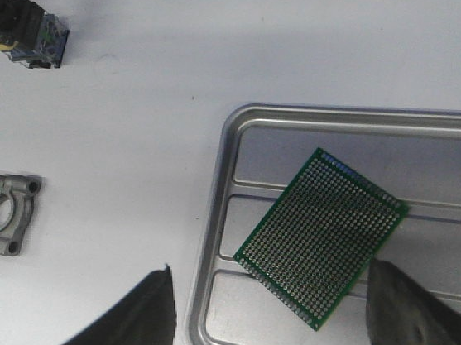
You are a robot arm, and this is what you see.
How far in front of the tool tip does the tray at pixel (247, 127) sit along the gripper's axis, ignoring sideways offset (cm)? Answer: Approximately 14.9 cm.
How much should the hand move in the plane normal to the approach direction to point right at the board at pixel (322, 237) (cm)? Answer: Go 2.9 cm right and 3.4 cm down.
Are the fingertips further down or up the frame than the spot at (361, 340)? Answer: The fingertips are further up in the frame.
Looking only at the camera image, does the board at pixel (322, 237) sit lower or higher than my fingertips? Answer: In the camera image, the board at pixel (322, 237) appears higher than the fingertips.
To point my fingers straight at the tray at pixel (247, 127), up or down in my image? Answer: Up, in its own frame.
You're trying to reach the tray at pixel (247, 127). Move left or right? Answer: Going by the photo, left.
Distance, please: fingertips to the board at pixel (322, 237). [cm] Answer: 11.0 cm in a straight line.
